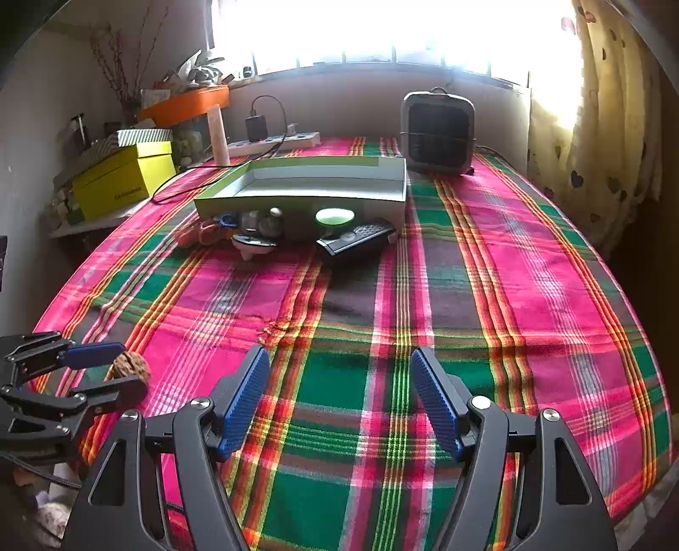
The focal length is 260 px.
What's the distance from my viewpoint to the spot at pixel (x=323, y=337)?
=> 0.16 m
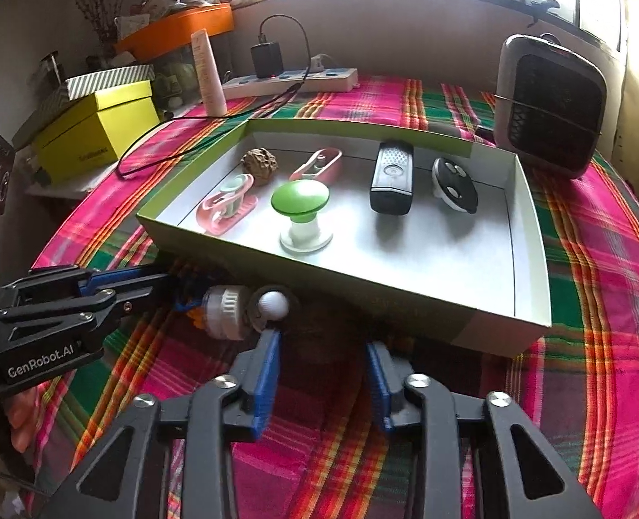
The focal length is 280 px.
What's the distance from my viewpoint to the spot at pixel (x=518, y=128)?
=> 0.19 m
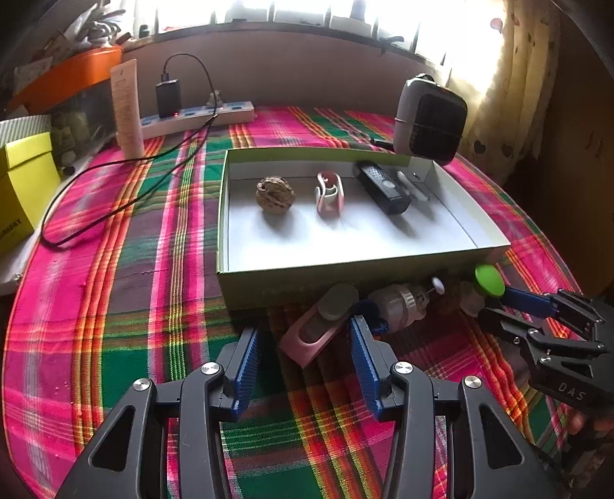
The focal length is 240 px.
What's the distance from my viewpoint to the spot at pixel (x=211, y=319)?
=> 0.13 m
